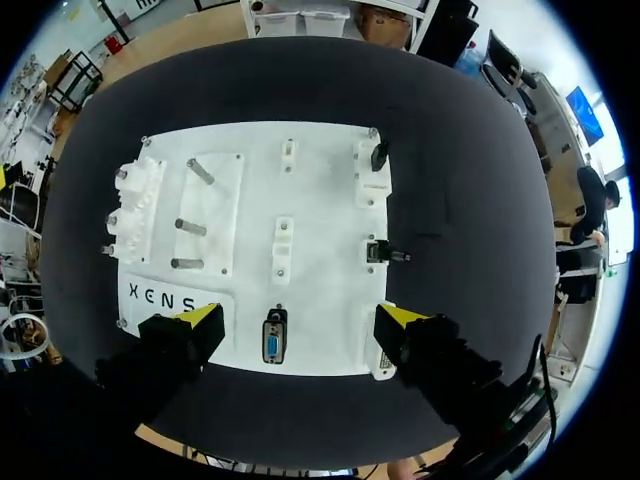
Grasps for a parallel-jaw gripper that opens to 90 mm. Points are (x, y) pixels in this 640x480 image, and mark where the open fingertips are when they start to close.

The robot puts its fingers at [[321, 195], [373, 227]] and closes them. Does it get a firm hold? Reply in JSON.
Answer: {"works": false, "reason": "misses"}

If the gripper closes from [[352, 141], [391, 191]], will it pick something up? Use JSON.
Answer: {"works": true}

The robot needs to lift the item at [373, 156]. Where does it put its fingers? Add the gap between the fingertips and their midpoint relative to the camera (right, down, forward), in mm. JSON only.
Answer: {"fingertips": [[346, 150], [398, 181]], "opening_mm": 53, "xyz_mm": [56, -59, 171]}

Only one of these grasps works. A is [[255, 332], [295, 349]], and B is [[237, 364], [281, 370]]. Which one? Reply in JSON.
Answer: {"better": "A", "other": "misses"}

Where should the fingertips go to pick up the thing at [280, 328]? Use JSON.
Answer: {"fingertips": [[254, 330], [300, 333]]}

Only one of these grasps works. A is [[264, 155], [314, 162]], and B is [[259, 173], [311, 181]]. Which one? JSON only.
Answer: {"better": "A", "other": "misses"}

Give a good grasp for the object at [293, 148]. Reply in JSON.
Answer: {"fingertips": [[271, 157], [307, 156]]}

